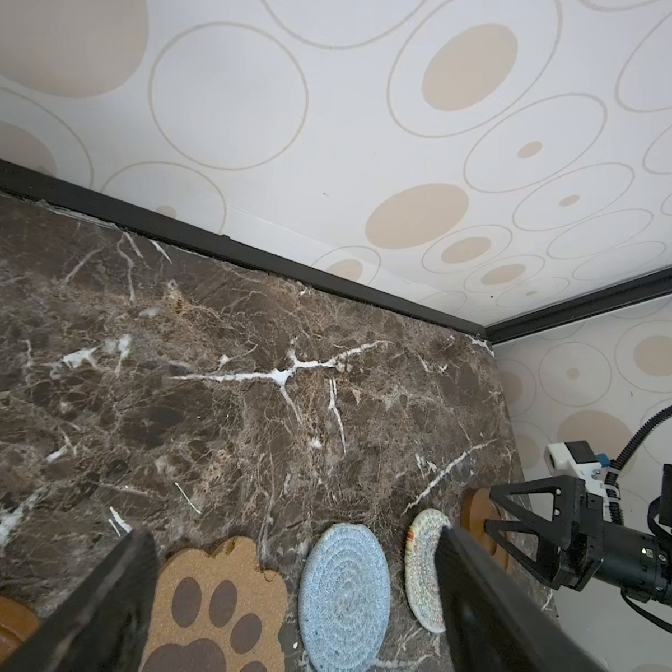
<question>Relative to my gripper, is the paw coaster at 218,605 on the left or the right?</question>
<answer>Left</answer>
<question>Give the along-axis distance from the fingertip plane to the paw coaster at 218,605. In cm, please.</question>
<answer>8.5 centimetres</answer>
<question>Robot, how far up or down in your own frame do you need to shift to line up with the paw coaster at 218,605? In cm, please.</question>
<answer>Down 16.8 centimetres</answer>
